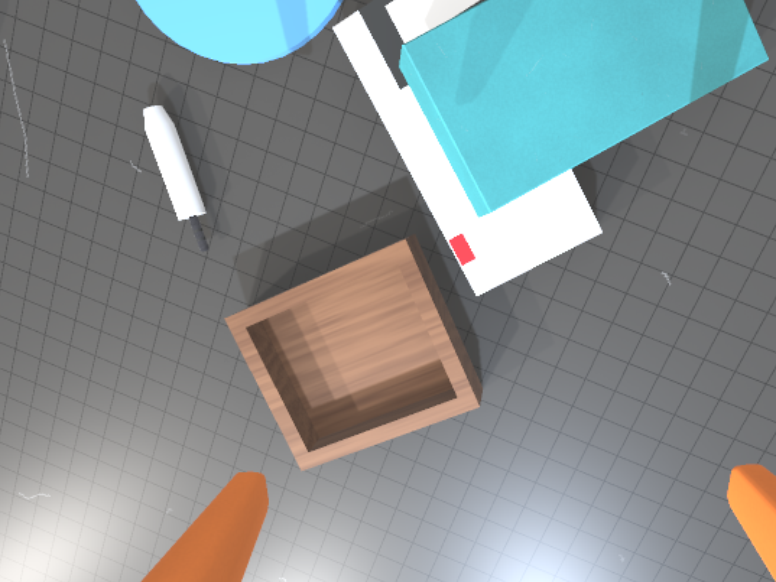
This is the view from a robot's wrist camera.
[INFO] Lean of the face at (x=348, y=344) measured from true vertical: 90 degrees
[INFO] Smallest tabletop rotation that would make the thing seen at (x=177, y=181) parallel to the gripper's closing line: 75 degrees
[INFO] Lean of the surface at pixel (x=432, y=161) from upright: 90 degrees
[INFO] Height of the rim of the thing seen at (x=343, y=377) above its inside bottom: 13 millimetres
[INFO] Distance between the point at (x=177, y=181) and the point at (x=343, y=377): 96 millimetres
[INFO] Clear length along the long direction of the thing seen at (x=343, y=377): 63 millimetres
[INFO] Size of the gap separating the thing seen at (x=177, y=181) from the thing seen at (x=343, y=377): 26 millimetres
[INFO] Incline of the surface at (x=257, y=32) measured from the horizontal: 0 degrees
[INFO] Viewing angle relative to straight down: 17 degrees
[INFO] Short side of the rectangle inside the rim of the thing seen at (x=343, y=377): 54 millimetres
